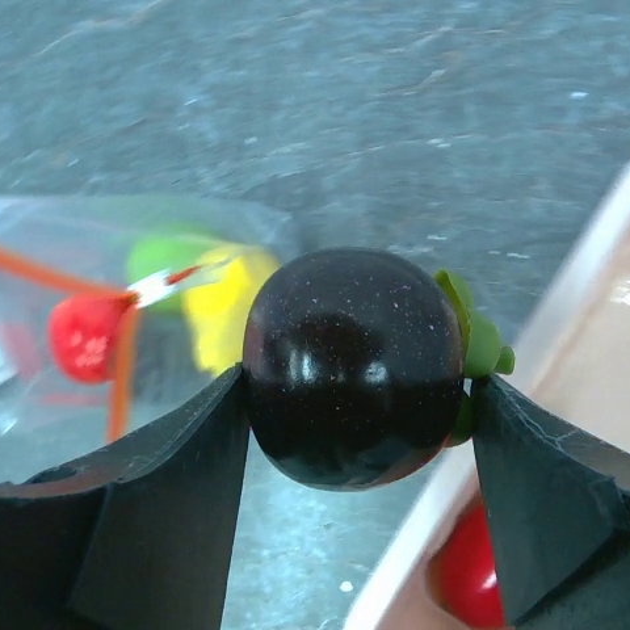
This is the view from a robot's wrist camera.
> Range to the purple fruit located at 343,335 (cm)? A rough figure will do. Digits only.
12
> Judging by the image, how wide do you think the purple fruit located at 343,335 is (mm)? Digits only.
57
